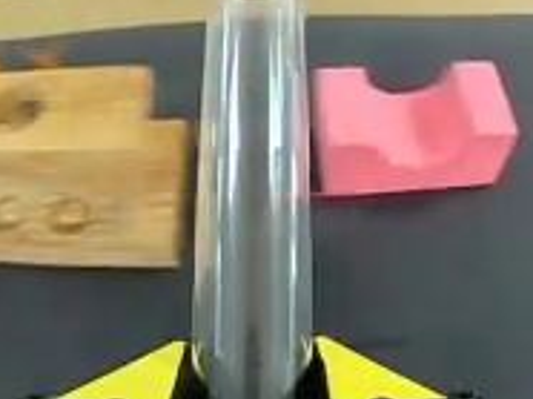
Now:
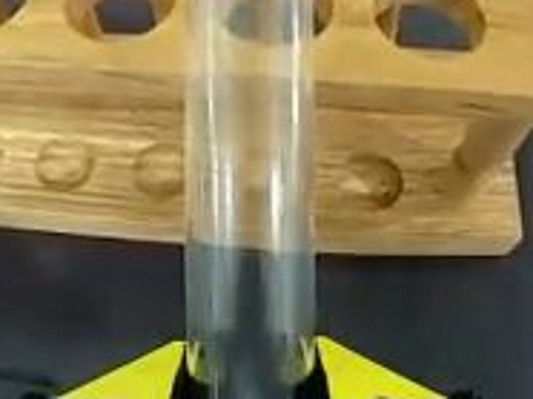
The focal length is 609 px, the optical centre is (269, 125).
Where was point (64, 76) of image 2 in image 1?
out of view
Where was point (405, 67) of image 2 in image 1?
out of view
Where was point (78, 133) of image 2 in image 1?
out of view
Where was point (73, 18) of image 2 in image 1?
out of view
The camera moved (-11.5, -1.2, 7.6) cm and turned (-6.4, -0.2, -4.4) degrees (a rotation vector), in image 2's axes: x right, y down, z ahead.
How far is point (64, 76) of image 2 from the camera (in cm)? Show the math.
Match in image 1: out of view, so can't triangulate
Estimated depth ≈ 10.7 cm
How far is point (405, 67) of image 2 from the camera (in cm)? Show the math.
Match in image 1: out of view, so can't triangulate
Estimated depth ≈ 10.4 cm
